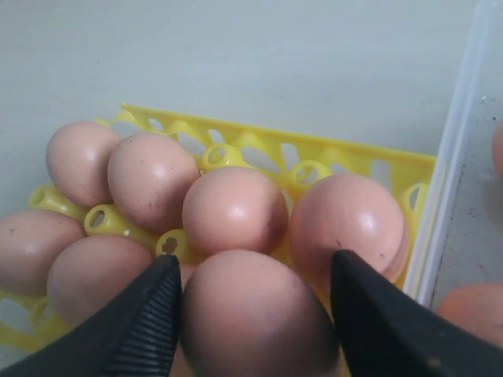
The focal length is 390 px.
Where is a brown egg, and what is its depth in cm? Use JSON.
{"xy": [81, 147], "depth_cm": 19.4}
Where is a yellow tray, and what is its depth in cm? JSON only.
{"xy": [294, 153], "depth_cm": 20.9}
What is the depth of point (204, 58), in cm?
30.1
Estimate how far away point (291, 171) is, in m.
0.172
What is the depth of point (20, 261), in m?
0.175
